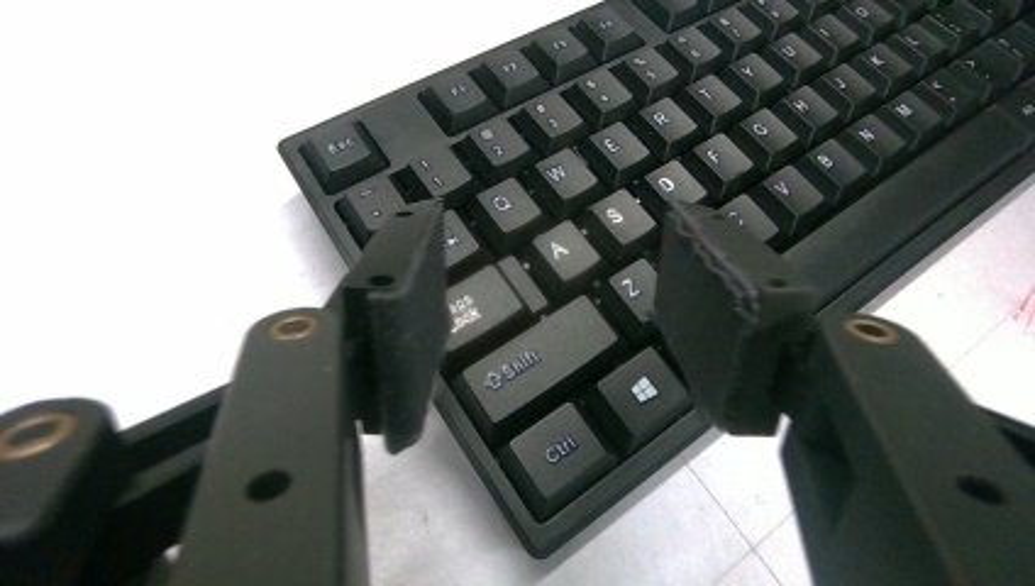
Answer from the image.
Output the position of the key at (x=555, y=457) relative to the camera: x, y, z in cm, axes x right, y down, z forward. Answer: [0.8, 3.5, 11.4]
